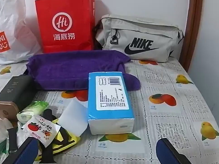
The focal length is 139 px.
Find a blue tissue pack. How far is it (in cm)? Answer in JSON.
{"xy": [109, 98], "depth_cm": 28.4}
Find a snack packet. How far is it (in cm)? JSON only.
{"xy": [39, 129], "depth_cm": 24.6}
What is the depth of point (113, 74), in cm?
34.9
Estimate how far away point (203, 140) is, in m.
0.25
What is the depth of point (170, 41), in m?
0.48
